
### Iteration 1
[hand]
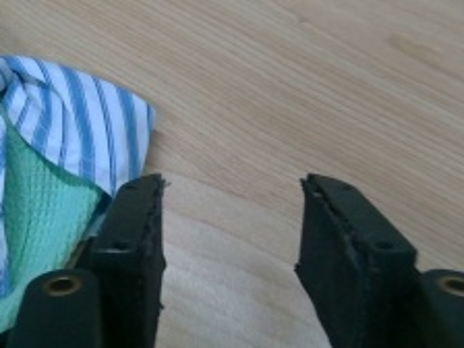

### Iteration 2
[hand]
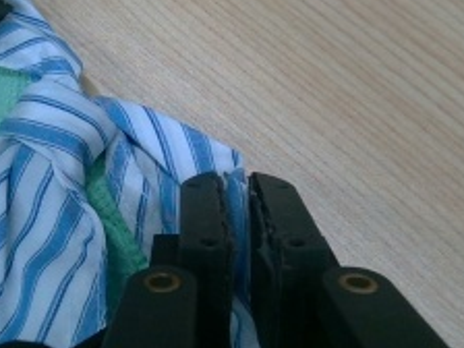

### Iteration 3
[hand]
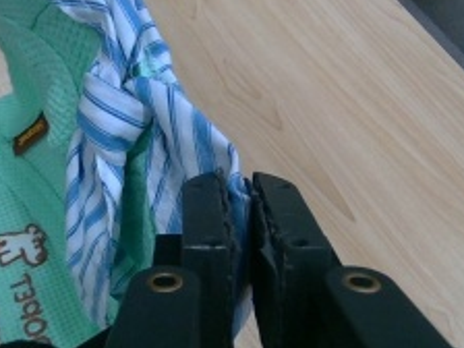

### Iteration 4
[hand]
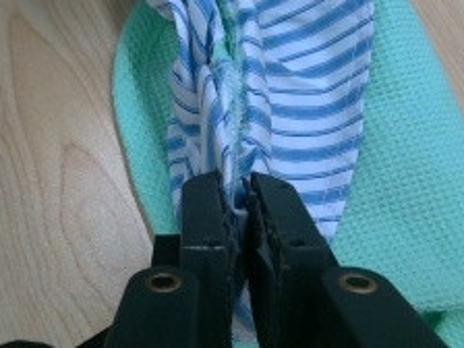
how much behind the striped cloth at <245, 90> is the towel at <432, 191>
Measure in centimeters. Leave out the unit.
3.3
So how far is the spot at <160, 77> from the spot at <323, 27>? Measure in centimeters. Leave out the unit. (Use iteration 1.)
7.0
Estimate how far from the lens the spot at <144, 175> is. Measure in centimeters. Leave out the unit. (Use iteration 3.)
10.1
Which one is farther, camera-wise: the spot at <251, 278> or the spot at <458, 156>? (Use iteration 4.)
spot at <458, 156>
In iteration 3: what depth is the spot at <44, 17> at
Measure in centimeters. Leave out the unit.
11.9
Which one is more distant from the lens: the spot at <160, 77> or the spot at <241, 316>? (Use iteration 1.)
spot at <160, 77>
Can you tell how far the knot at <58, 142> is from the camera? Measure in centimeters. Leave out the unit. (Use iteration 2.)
8.1
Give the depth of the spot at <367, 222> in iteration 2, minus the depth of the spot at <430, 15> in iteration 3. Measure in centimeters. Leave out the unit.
-126.4
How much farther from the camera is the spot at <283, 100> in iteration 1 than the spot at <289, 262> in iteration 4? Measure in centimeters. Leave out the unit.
9.7
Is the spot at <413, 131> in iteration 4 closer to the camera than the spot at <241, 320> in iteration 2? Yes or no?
No.
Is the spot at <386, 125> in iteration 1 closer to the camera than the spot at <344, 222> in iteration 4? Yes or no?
No.
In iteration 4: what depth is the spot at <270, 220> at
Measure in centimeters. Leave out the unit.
8.3
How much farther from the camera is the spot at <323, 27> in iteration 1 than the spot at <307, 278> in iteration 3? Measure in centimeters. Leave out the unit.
11.3
